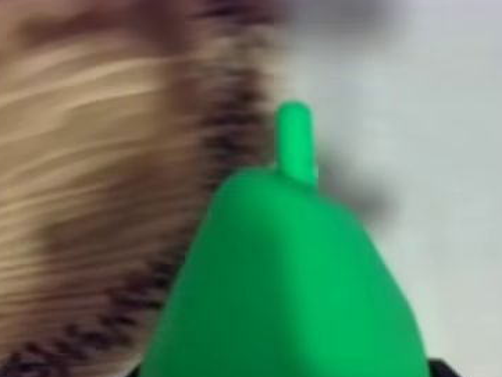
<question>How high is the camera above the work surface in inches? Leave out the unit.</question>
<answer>9.8</answer>
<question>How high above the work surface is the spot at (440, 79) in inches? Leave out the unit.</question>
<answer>0.0</answer>
